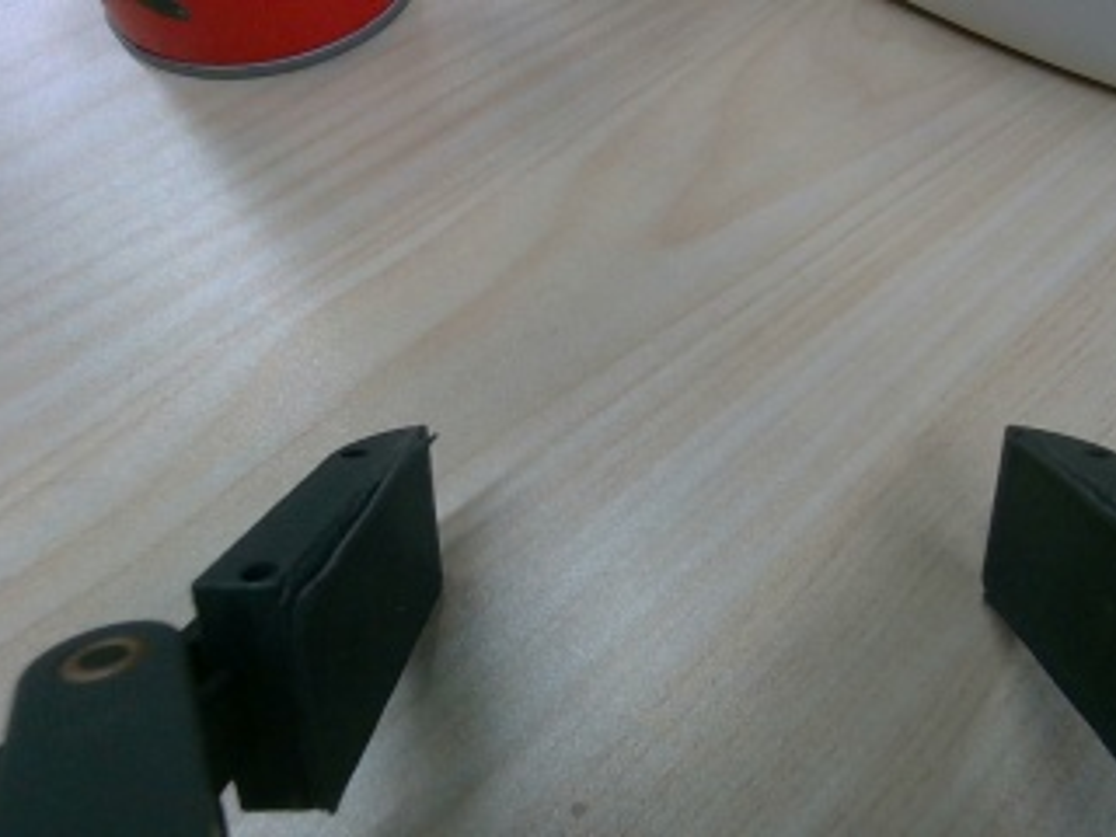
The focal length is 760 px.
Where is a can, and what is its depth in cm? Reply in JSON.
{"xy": [249, 33], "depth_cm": 15.0}
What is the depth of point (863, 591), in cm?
10.6
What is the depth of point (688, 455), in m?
0.116
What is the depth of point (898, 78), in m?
0.160
